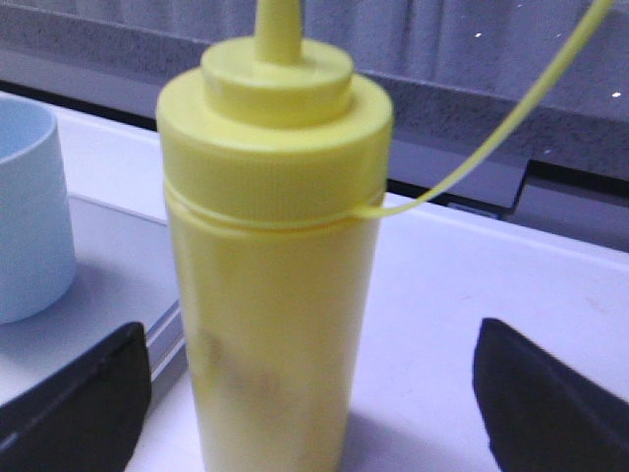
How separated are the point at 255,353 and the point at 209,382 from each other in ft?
0.092

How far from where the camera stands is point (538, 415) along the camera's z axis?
0.288 ft

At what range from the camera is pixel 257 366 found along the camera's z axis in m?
0.147

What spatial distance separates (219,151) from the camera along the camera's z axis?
11.0cm

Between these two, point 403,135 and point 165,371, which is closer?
point 165,371

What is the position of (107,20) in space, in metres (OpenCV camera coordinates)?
(-0.183, -0.183, 0.437)

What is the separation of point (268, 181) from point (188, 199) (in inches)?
0.96

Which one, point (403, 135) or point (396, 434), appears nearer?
point (396, 434)

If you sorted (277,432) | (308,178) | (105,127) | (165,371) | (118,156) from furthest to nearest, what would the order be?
1. (105,127)
2. (118,156)
3. (165,371)
4. (277,432)
5. (308,178)

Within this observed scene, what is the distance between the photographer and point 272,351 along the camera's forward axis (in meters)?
0.141

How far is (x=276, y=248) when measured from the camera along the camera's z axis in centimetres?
12.0

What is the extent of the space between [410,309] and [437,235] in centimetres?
8.5

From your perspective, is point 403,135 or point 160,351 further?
point 403,135

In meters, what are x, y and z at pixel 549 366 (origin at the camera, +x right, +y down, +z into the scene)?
(0.044, 0.026, 0.090)

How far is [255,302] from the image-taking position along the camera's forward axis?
0.430ft

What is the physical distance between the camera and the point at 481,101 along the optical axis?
13.28 inches

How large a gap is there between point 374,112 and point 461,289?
0.220 meters

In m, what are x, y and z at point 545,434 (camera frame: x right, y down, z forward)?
(0.041, 0.037, 0.085)

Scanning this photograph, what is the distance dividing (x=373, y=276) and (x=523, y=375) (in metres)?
0.229

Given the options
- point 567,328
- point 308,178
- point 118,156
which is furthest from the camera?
point 118,156

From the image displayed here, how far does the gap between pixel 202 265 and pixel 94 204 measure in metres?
0.211

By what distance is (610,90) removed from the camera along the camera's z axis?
0.350 metres

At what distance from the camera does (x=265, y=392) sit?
0.503 ft
